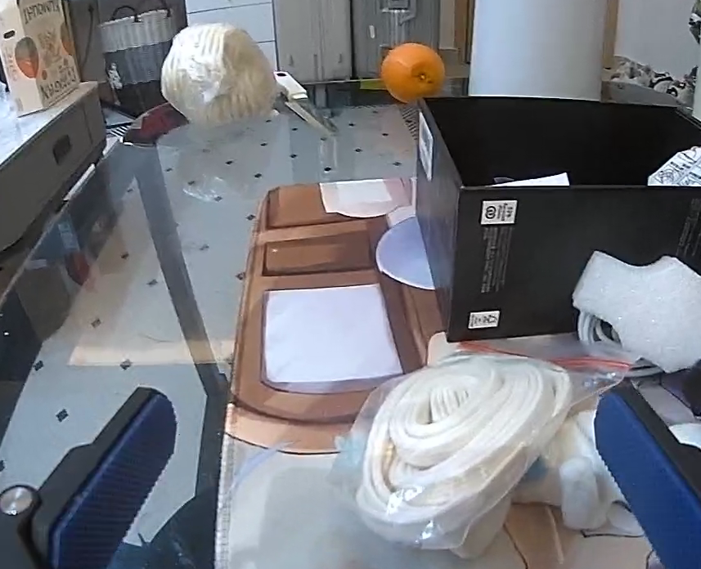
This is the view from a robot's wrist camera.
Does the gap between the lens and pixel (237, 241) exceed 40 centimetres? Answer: no
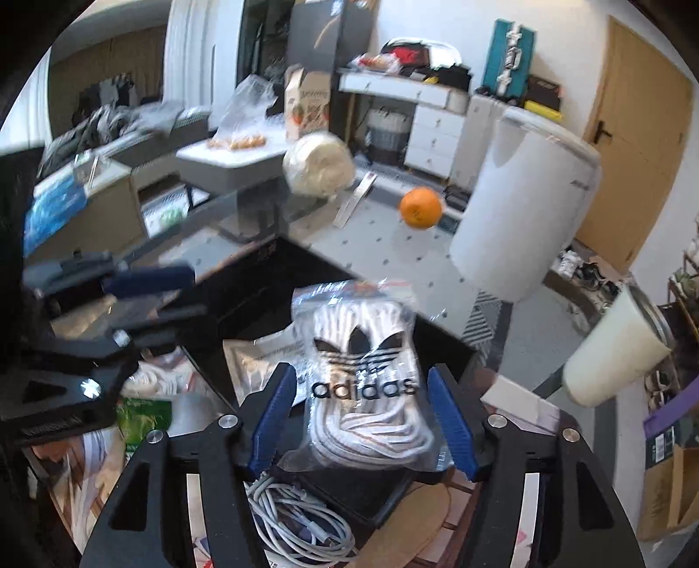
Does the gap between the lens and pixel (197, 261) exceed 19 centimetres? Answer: yes
